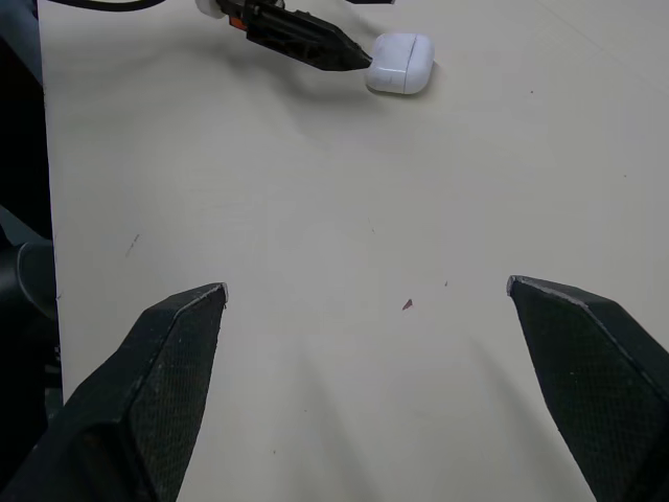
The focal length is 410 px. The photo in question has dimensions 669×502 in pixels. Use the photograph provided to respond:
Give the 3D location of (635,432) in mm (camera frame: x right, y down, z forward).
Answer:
(46, 27, 62)

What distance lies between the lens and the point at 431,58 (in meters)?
0.293

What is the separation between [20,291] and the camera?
339 millimetres

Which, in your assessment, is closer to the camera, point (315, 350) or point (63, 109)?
point (315, 350)

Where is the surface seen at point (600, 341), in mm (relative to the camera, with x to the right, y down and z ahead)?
(45, 15, 69)

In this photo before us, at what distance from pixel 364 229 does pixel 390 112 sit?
0.340 feet

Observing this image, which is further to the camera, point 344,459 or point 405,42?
point 405,42

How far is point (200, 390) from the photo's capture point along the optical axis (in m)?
0.083

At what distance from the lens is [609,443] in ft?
0.220

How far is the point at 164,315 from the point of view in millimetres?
76

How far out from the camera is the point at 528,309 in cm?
9.5

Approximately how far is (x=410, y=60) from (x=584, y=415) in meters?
0.270

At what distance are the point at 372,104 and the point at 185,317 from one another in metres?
0.252

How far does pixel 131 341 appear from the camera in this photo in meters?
0.070

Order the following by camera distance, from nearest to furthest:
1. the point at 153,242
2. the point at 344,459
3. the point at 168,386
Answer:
the point at 168,386 < the point at 344,459 < the point at 153,242

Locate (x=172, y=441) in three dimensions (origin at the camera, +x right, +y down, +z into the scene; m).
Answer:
(-0.028, 0.032, 0.070)

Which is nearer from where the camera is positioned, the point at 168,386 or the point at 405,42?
the point at 168,386

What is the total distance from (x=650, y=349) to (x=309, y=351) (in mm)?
145

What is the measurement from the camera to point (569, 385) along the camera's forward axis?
0.078 metres

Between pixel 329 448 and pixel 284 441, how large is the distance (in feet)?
0.062

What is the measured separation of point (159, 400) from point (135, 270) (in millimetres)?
184

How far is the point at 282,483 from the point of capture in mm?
161

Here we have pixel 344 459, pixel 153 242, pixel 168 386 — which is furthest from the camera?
pixel 153 242
